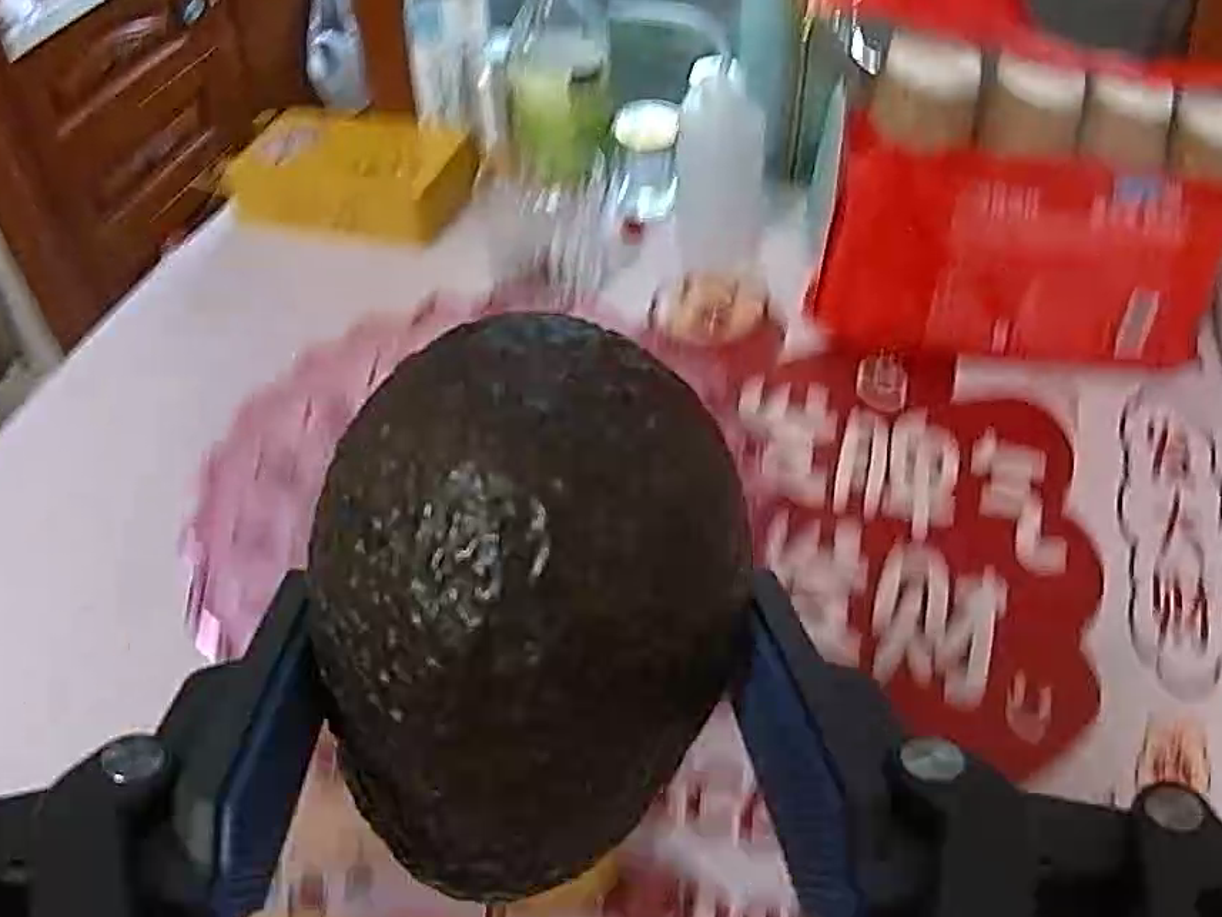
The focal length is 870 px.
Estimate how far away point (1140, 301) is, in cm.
45.6
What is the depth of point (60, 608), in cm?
44.0
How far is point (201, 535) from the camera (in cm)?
39.0
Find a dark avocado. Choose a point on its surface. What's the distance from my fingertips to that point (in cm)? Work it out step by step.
Where the fingertips would meet: pixel (536, 600), depth: about 12.9 cm
Dark avocado: pixel (529, 526), depth: about 9.0 cm
Ahead = object depth - fingertip depth = 9.0 - 12.9 = -3.9 cm
Right of the fingertips: about -0.1 cm
Down from the fingertips: about -1.9 cm
Total distance = sqrt(ahead^2 + right^2 + down^2) = sqrt((-3.9)^2 + (-0.1)^2 + (-1.9)^2) = 4.3 cm
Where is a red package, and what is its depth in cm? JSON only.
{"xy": [950, 250], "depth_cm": 46.4}
